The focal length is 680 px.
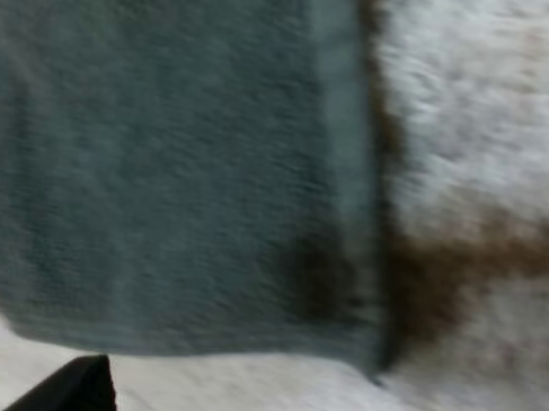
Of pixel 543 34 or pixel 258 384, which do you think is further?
pixel 258 384

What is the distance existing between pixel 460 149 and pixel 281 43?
49 millimetres

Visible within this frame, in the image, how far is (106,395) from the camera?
0.326 ft

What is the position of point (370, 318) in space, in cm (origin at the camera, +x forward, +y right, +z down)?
(15.5, 2.2, 2.6)

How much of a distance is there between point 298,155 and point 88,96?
77 millimetres

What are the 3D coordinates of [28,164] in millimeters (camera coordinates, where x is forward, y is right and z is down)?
(233, -81, -13)

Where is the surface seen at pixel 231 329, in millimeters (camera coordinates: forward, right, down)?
(185, -12, 34)

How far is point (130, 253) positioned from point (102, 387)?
112 mm

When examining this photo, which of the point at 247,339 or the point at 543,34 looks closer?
the point at 543,34

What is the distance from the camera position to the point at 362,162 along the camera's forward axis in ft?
0.482

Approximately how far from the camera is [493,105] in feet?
0.407

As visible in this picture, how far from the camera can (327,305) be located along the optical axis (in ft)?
0.533

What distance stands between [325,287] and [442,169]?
44mm

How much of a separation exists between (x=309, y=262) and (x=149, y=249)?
59mm

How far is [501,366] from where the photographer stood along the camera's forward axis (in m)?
0.136

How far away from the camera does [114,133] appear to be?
20.1cm

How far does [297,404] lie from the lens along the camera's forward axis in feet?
0.588

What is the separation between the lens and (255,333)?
0.181m

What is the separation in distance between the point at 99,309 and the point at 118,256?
0.073 ft

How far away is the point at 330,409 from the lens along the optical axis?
0.171 meters
